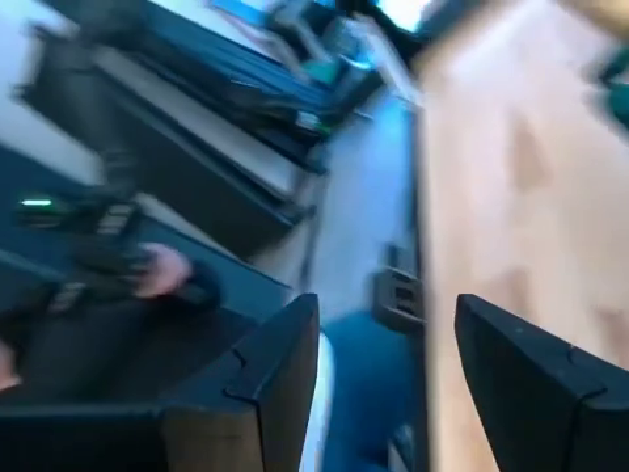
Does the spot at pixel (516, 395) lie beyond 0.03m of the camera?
Yes.

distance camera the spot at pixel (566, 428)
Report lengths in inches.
2.3in.

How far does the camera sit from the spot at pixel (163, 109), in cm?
276.5cm.

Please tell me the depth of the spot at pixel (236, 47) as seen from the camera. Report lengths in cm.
310.4cm.

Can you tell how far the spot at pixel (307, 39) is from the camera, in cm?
247.1cm.

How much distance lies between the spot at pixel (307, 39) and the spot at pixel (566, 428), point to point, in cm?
268.2cm.

